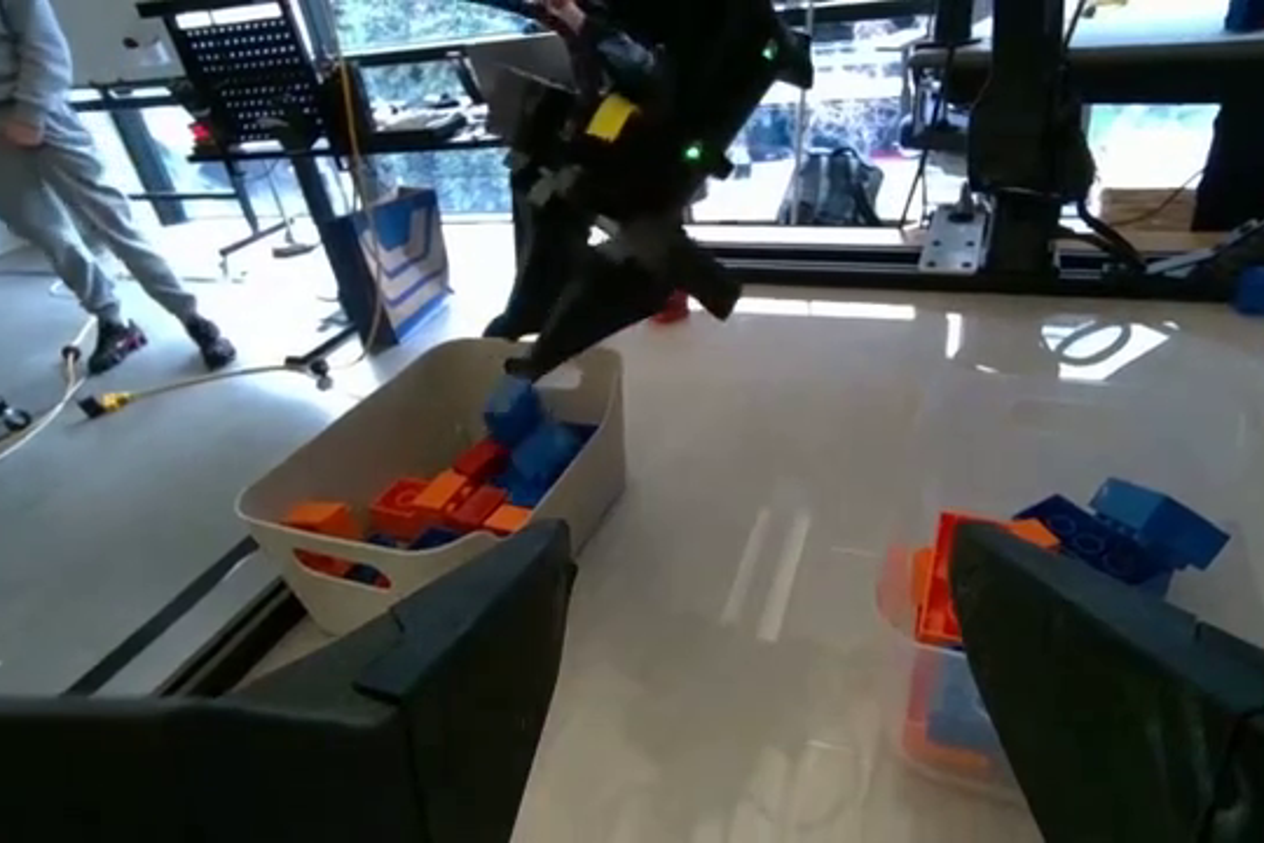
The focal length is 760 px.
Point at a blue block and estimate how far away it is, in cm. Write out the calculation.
Pixel: (1180, 537)
Opposite edges: (1099, 492), (1213, 557)
Size in the image = √((1213 − 1099)² + (557 − 492)²) = 131 px
True size ≈ 5.6 cm
Depth = focal length × true size / size in the image = 760 × 5.6 / 131 = 32.5 cm
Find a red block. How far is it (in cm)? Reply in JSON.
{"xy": [483, 460], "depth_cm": 46.1}
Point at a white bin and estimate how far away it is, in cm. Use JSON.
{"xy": [410, 429], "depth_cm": 47.7}
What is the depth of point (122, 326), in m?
3.029
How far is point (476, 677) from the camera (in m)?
0.073
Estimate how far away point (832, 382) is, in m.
0.563
